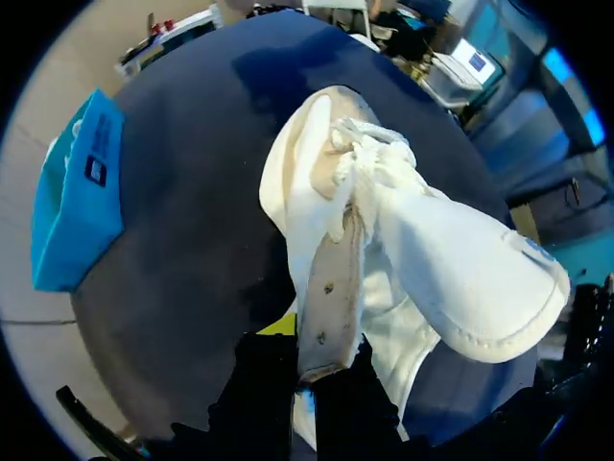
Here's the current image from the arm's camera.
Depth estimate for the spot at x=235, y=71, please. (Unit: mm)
It's 306 mm away.
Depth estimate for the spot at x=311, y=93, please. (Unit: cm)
The spot at x=311, y=93 sits about 28.5 cm away.
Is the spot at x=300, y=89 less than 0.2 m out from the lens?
No.
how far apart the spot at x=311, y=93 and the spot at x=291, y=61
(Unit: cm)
approx 12.8 cm
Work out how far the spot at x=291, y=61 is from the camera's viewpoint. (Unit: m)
I'd estimate 0.308 m.
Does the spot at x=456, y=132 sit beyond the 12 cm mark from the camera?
Yes.
